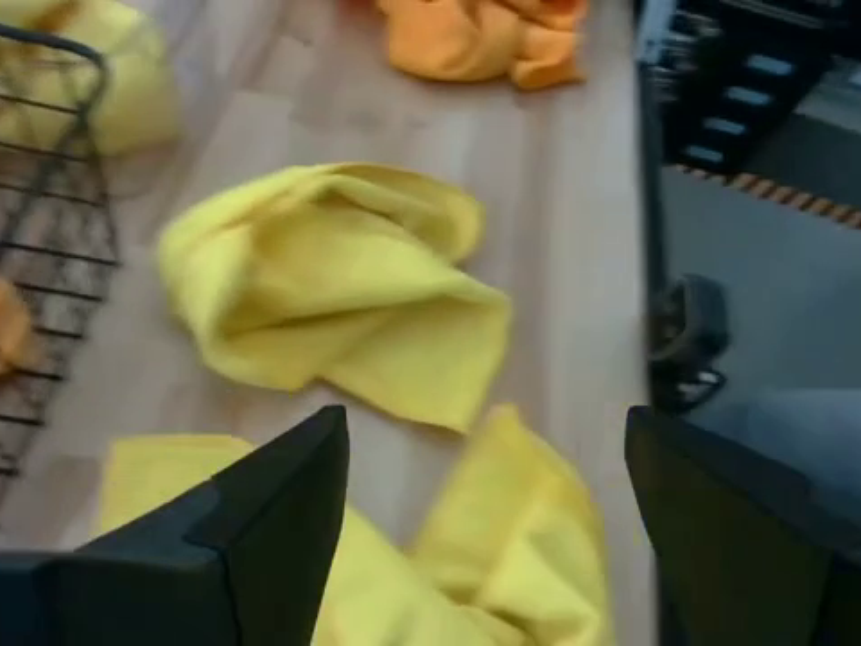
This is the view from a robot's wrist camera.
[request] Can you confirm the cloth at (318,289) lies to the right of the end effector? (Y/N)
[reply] N
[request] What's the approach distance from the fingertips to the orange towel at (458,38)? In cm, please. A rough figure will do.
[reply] 41
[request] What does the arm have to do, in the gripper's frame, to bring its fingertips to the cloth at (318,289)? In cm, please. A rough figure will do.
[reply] left: 7, down: 3, forward: 20
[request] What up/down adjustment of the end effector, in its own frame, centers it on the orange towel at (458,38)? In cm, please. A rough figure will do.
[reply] up: 11
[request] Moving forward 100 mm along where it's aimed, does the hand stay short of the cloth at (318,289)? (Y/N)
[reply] Y
